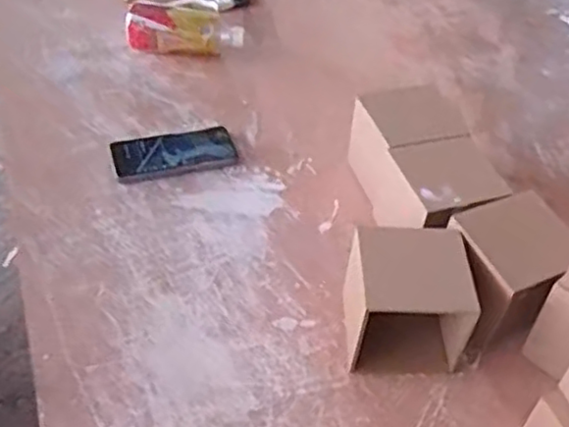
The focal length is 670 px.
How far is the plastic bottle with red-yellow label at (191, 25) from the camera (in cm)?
107.1
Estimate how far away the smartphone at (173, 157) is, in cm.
90.4
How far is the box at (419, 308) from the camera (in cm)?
69.9
